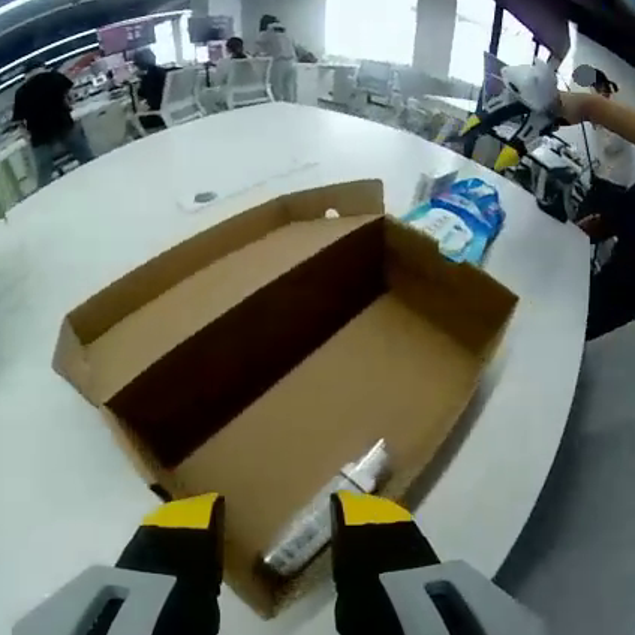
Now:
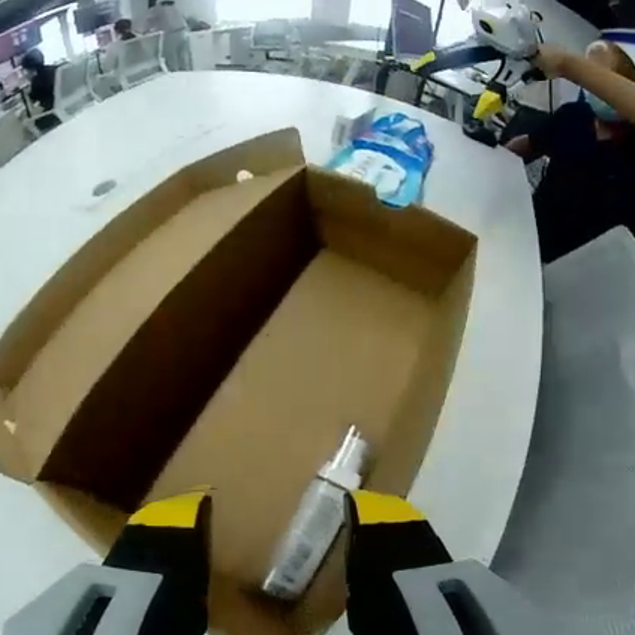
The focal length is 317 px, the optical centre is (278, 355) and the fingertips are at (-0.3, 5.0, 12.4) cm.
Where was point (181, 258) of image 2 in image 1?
[268, 270]
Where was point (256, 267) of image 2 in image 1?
[326, 294]
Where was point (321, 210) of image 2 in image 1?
[391, 258]
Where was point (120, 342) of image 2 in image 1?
[193, 328]
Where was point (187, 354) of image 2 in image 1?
[252, 351]
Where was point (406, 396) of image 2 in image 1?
[432, 425]
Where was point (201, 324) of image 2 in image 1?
[270, 329]
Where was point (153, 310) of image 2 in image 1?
[228, 309]
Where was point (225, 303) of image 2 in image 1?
[293, 317]
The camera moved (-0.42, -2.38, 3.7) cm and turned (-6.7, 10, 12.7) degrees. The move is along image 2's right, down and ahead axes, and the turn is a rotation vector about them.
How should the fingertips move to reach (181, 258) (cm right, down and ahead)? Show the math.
Match in image 1: (268, 270)
Lens distortion: too large to triangulate
Depth by eye ≈ 19.3 cm
Right of the camera ≈ -6.3 cm
Down from the camera ≈ -6.3 cm
Offset = (right, down, depth) − fingertips = (-6.3, -6.3, 19.3) − (-0.3, 5.0, 12.4) = (-6.0, -11.3, 6.9) cm
Would closing now pinch that exact spot? no
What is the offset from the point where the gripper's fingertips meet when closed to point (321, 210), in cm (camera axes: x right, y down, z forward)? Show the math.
Match in image 1: (391, 258)
Lens distortion: too large to triangulate
Depth by eye ≈ 25.6 cm
Right of the camera ≈ 3.7 cm
Down from the camera ≈ -12.7 cm
Offset = (right, down, depth) − fingertips = (3.7, -12.7, 25.6) − (-0.3, 5.0, 12.4) = (4.0, -17.7, 13.2) cm
Would closing now pinch that exact spot? no
